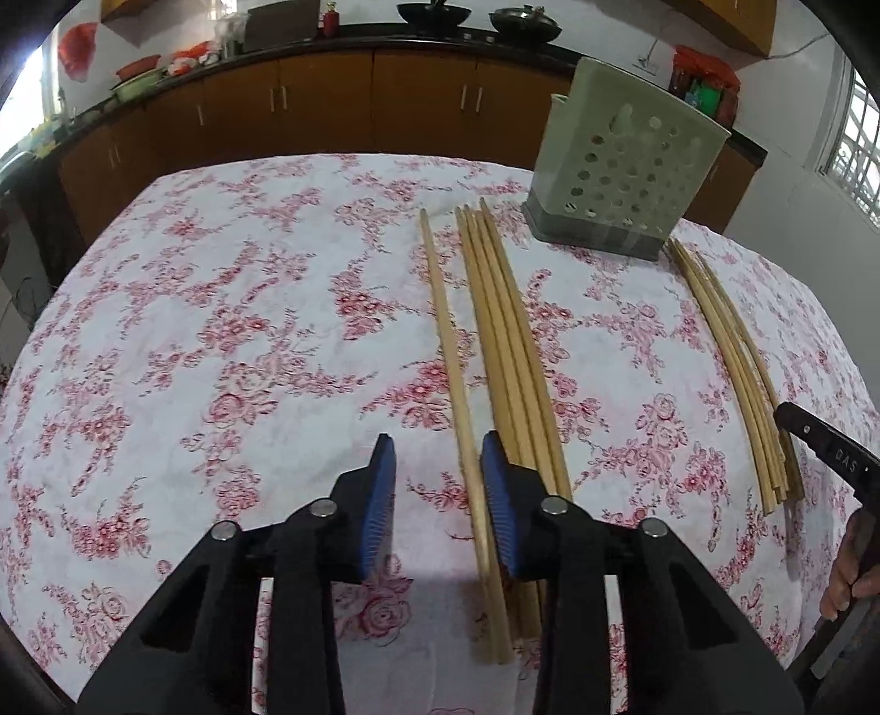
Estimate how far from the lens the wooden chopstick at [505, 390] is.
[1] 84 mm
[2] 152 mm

2

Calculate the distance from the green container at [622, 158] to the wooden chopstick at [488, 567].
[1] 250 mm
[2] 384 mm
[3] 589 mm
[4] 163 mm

1

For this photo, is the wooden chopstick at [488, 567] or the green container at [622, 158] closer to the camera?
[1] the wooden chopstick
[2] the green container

1

